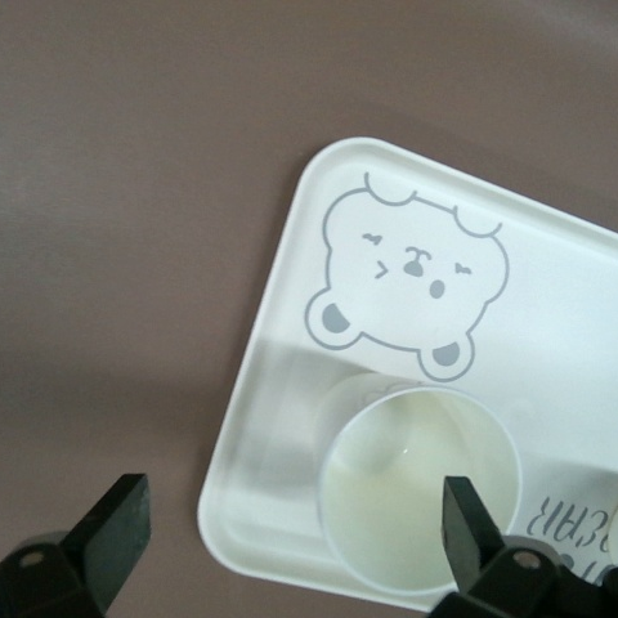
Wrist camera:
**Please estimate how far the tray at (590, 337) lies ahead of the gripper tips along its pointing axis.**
11.4 cm

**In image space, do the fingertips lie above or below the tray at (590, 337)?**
below

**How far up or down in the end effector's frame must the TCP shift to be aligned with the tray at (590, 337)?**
up 4.0 cm

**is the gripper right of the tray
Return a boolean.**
false

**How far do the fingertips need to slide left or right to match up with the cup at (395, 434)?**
right 4.5 cm

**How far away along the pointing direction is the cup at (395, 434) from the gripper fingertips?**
9.0 cm

